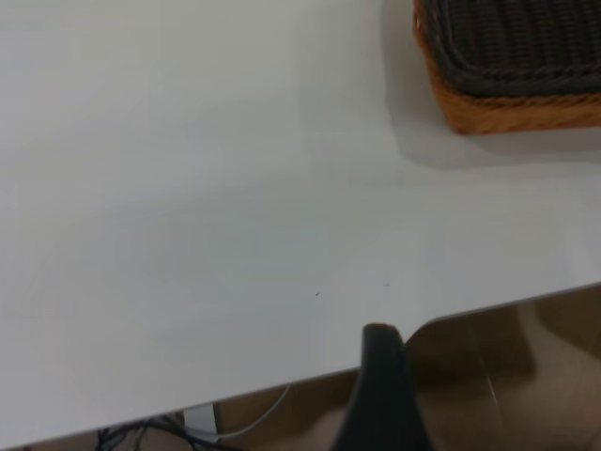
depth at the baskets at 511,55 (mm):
517
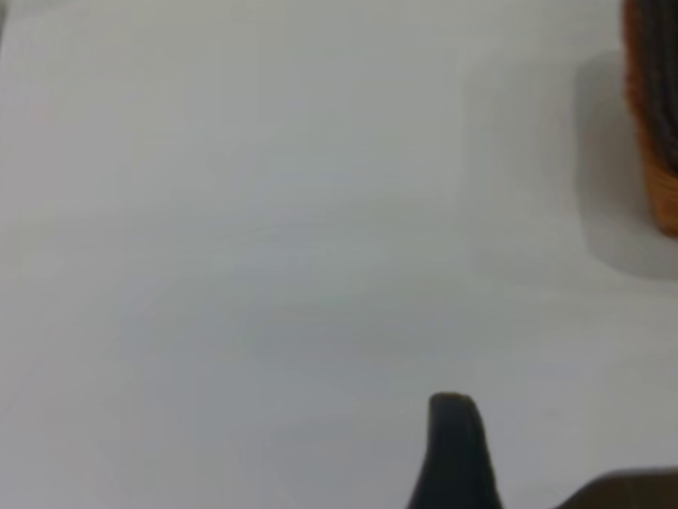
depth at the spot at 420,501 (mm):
91
